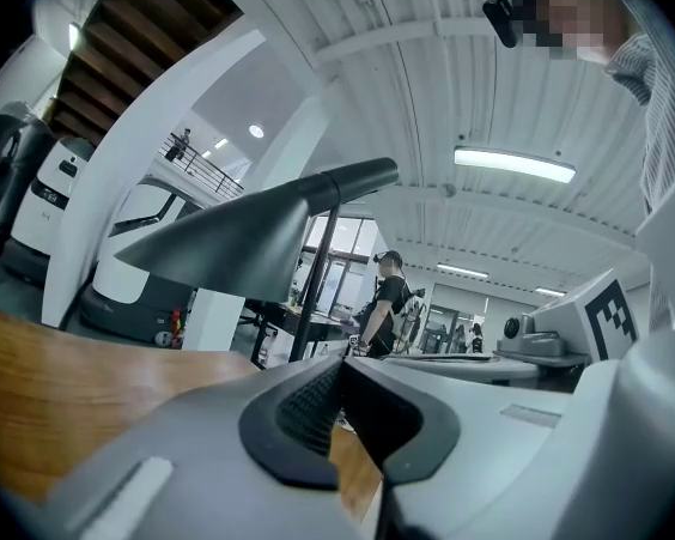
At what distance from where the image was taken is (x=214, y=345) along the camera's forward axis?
0.897m

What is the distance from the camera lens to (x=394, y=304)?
1363 mm

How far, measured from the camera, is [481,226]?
251.5cm

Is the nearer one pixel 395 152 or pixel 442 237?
pixel 395 152

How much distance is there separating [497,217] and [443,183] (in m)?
1.066

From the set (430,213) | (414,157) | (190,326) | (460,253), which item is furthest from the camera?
(460,253)

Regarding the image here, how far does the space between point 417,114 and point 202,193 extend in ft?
20.436

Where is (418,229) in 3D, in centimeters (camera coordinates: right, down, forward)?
(163.5, -82.9, 342.5)

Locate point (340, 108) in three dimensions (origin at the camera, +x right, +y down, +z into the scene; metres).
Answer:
(0.023, -1.618, 1.449)

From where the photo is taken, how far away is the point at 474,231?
273.4 cm

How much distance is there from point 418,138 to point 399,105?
0.426 metres

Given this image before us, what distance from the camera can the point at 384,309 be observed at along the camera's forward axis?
4.399 ft

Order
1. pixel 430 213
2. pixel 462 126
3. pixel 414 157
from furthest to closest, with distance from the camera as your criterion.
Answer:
pixel 430 213
pixel 414 157
pixel 462 126

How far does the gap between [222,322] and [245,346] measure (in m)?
0.959

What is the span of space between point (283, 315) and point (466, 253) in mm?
4081

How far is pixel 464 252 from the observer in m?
3.574

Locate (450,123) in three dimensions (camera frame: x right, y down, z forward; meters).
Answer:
(1.085, -1.417, 1.283)

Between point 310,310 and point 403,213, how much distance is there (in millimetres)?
3349

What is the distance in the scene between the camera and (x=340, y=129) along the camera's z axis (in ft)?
5.456

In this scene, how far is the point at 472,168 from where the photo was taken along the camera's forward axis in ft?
5.413

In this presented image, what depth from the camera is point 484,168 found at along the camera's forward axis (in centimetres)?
156.2

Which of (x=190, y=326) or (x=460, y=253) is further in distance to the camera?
(x=460, y=253)

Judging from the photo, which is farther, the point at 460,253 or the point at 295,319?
the point at 460,253
